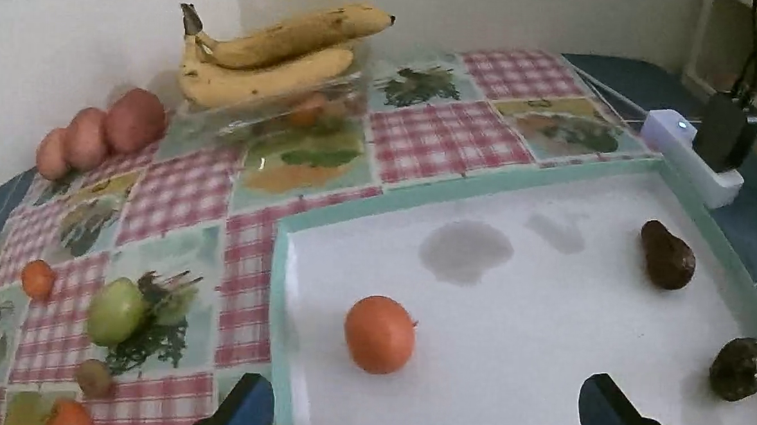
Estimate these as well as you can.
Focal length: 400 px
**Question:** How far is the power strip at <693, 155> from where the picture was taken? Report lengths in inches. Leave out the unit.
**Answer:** 11.3

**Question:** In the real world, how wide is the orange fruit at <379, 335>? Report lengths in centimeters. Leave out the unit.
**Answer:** 3.5

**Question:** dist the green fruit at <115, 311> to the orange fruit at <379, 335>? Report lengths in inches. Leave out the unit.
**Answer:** 7.3

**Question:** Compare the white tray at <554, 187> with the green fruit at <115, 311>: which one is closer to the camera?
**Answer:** green fruit

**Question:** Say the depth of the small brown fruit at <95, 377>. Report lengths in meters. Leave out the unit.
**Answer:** 0.184

